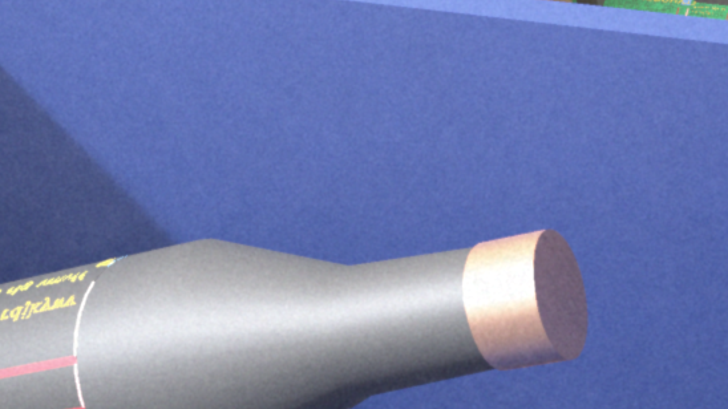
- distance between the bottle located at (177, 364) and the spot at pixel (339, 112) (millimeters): 111
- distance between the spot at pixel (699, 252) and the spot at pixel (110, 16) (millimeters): 185
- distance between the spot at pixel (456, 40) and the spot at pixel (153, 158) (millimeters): 117
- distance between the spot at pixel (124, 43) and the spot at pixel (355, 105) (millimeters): 73
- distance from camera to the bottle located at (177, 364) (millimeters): 349
